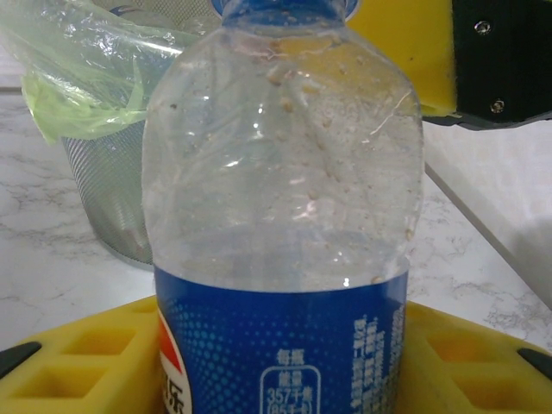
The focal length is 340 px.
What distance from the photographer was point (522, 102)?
10.8 cm

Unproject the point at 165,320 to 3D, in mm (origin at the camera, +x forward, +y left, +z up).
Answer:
(64, 21, -22)

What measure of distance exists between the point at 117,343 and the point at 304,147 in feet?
0.184

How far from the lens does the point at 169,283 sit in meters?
0.063

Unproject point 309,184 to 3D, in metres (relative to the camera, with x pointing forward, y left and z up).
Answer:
(0.061, -0.006, 0.004)

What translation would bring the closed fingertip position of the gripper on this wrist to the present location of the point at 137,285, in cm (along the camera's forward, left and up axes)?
(28.2, 15.5, -6.0)

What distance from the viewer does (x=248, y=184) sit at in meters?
0.062

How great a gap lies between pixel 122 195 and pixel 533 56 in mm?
290

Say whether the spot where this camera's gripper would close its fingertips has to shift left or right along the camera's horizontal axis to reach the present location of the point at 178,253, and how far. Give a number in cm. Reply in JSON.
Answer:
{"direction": "left", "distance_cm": 1.9}

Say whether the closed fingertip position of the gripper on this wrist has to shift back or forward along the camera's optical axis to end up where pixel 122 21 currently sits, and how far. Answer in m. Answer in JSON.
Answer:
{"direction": "forward", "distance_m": 0.075}

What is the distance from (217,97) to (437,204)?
650 millimetres

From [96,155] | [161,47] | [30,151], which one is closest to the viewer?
[161,47]

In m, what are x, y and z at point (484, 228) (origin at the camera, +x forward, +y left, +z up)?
(0.655, -0.409, -0.044)

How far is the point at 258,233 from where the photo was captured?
2.38 inches

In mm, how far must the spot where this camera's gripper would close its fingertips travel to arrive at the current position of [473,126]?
99

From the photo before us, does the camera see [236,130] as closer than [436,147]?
Yes

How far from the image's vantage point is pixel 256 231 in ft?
0.199

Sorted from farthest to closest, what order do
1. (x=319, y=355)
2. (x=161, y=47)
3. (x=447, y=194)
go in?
(x=447, y=194)
(x=161, y=47)
(x=319, y=355)

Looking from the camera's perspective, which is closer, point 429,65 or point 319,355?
point 319,355

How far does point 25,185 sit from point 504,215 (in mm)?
779

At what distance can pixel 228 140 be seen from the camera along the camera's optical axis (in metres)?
0.065

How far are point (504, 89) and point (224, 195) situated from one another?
0.104 m

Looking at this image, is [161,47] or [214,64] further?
[161,47]

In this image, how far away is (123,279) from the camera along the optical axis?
1.236 ft

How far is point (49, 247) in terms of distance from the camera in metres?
0.378

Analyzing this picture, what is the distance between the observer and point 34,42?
0.617 feet

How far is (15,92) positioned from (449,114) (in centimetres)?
63.3
